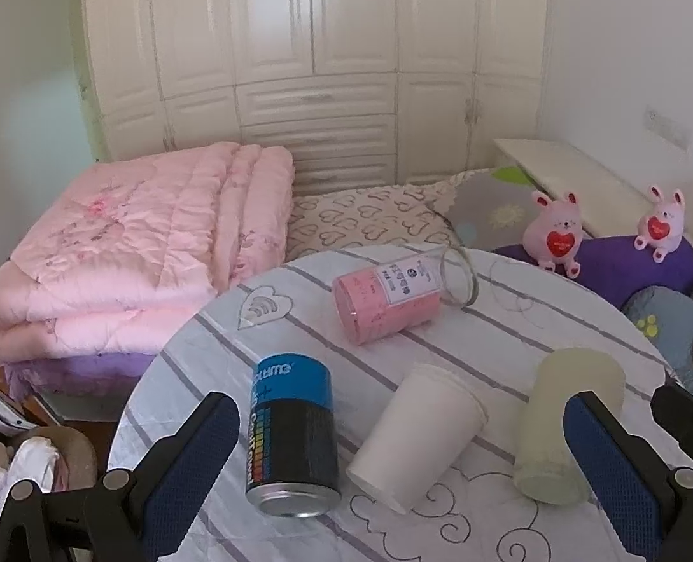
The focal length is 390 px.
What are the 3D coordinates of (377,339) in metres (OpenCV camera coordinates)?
(0.029, 0.056, 0.374)

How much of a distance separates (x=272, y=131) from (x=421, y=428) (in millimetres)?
1857

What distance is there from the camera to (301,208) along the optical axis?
1529 millimetres

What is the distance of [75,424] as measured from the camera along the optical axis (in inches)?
40.18

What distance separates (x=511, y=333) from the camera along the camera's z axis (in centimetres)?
37.0

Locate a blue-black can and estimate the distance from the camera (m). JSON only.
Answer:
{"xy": [294, 433], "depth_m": 0.241}

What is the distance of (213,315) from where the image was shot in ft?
1.38

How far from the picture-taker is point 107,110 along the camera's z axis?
1.67 m

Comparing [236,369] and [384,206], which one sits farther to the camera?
[384,206]

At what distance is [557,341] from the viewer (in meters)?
0.35

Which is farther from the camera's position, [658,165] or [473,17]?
[473,17]

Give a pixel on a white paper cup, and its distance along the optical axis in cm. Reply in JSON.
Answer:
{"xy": [417, 437], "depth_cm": 23.7}

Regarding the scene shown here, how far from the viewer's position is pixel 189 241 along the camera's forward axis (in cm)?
89.9

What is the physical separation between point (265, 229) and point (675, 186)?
1.34 metres

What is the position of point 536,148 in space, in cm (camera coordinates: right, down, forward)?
(82.2, -59.4, 151.6)

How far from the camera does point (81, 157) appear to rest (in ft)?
7.43

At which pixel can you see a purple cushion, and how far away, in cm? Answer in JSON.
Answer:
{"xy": [637, 265], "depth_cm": 66.4}

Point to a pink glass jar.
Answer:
[398, 297]

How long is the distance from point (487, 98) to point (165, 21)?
168.5 centimetres

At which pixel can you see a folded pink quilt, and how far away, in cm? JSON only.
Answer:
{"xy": [140, 259], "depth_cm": 83.8}

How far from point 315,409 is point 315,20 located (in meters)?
1.82

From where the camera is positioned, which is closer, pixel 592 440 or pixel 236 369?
pixel 592 440

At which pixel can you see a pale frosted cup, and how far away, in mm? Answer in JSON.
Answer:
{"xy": [550, 415], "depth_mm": 230}
